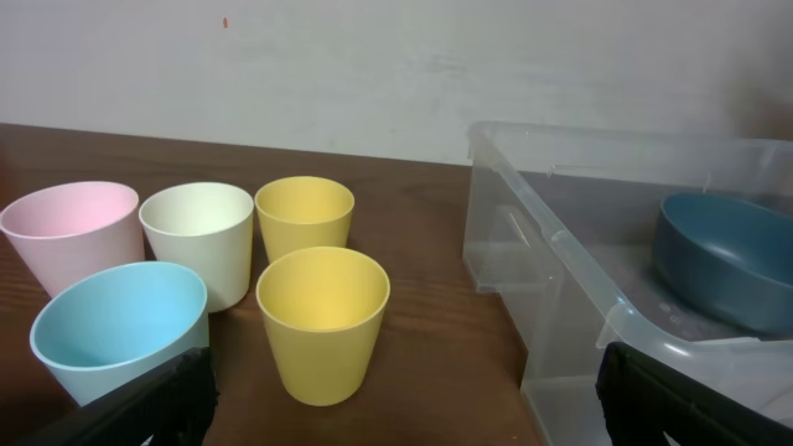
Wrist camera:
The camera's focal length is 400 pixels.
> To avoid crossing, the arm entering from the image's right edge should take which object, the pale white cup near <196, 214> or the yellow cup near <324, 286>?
the yellow cup
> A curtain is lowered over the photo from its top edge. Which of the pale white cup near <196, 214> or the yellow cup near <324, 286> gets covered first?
the pale white cup
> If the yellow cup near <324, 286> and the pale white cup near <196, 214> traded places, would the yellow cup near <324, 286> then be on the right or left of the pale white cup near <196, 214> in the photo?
left
